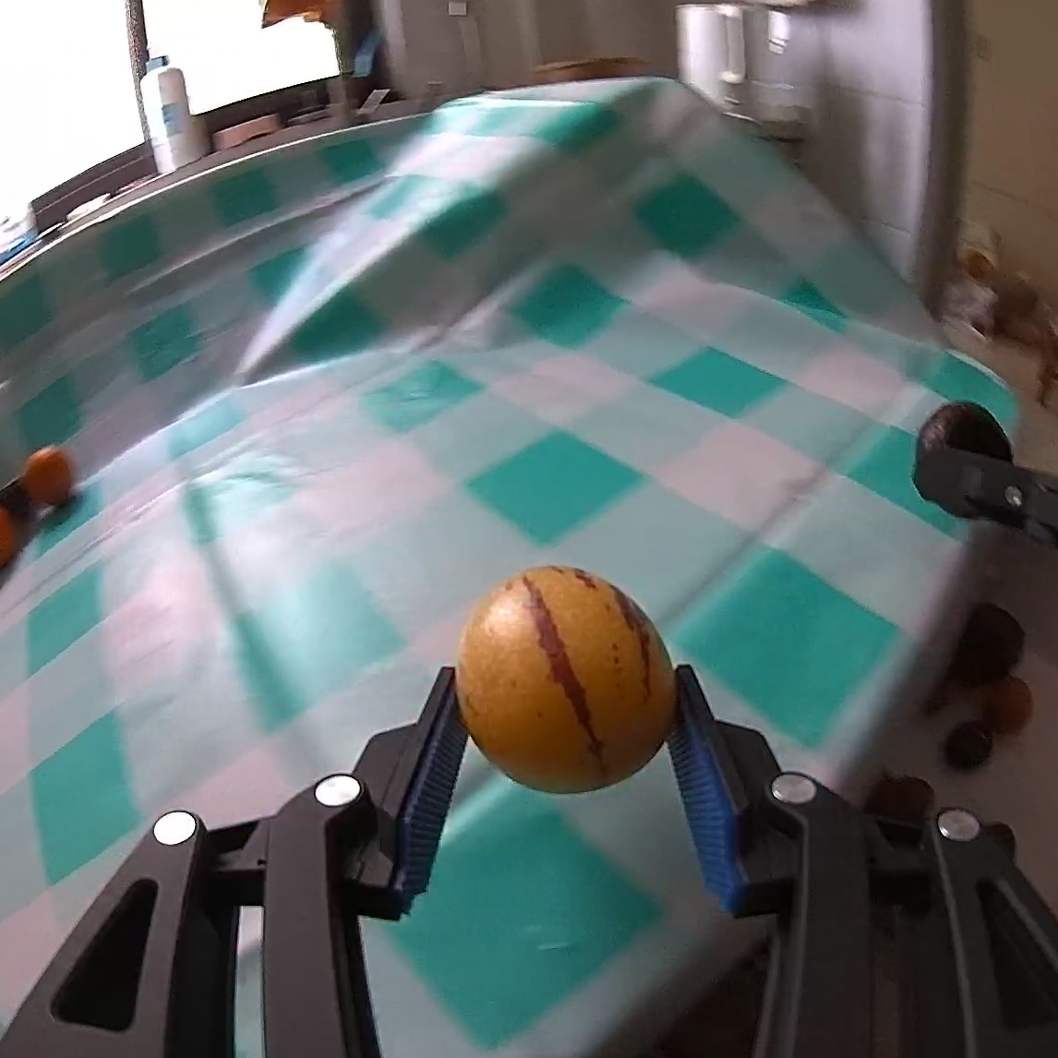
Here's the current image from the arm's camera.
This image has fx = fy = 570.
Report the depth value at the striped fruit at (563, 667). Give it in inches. The camera is 3.8 in from the striped fruit at (563, 667).
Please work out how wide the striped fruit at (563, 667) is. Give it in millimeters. Just about 40 mm.
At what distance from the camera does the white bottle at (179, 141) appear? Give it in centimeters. Somewhere near 64.9 cm.
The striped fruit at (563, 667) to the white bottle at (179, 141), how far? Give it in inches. Best guess: 46.0 in.
